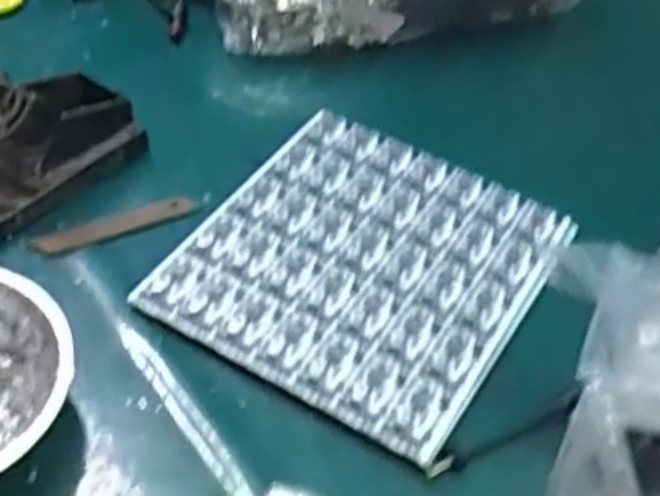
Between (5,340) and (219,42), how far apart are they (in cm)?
30.2

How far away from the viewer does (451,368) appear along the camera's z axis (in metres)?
0.471

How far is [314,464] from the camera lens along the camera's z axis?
1.409ft

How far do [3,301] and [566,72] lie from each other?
18.18 inches

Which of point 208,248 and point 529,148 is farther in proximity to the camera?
point 529,148

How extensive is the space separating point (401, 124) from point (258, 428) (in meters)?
0.328

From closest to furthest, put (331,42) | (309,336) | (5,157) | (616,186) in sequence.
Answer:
(309,336) → (5,157) → (331,42) → (616,186)

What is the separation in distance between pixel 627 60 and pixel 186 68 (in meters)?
0.340

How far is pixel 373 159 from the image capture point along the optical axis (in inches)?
22.59

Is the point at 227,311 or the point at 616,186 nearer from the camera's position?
the point at 227,311

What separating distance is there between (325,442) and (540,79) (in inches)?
15.16

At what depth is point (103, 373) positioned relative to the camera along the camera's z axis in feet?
1.505

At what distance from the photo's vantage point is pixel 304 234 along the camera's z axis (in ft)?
1.723

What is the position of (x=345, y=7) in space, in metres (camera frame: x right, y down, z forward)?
(0.011, -0.169, 0.644)

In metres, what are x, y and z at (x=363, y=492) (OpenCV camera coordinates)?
(0.015, 0.112, 0.422)

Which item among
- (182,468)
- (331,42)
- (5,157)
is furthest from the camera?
(331,42)

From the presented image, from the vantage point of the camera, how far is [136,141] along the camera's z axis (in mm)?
573

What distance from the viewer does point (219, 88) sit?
0.646m

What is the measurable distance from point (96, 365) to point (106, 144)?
0.510 feet

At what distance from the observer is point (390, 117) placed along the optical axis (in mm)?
696

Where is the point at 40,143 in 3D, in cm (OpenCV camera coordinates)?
(-16.5, -6.0, 52.0)

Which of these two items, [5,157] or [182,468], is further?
[5,157]

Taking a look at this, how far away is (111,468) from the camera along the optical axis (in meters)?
0.421
